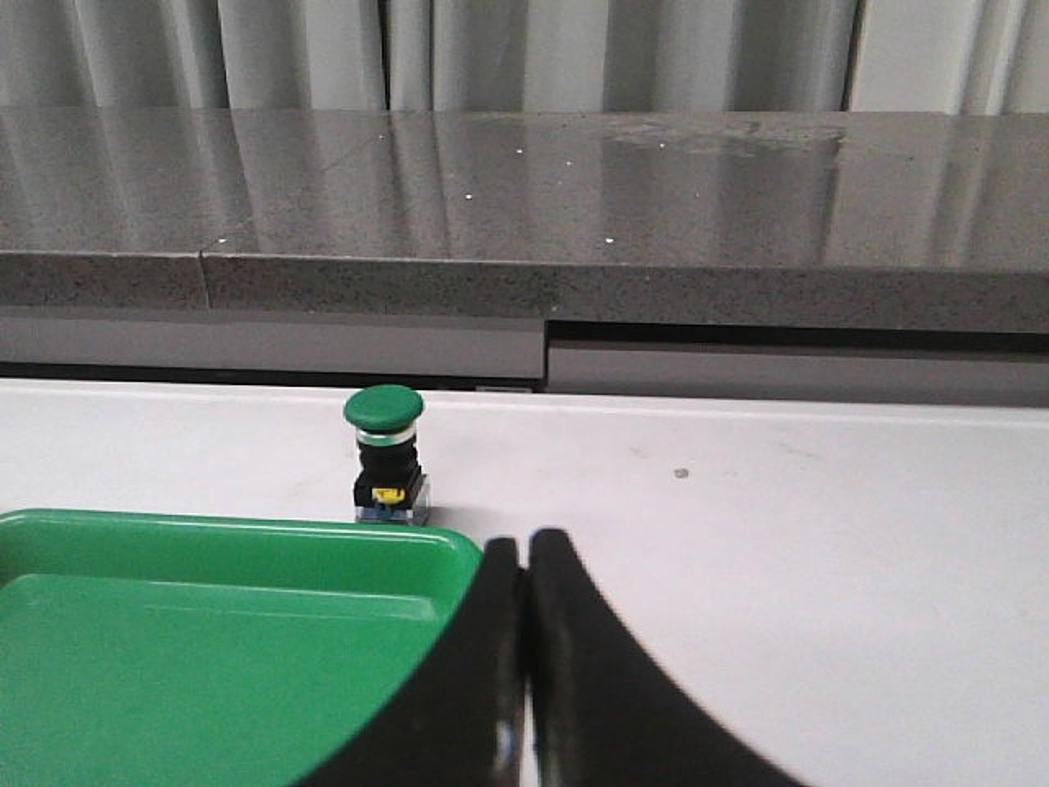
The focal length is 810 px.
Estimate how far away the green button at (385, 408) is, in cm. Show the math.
Physical size ≈ 3.7 cm
Edge pixels: (345, 408), (423, 408)
Apparent size = 423 - 345 = 78 px
Depth = focal length × physical size / apparent size = 810 × 3.7 / 78 = 38.4 cm
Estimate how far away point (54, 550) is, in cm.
39.3
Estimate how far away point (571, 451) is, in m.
0.493
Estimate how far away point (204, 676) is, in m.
0.336
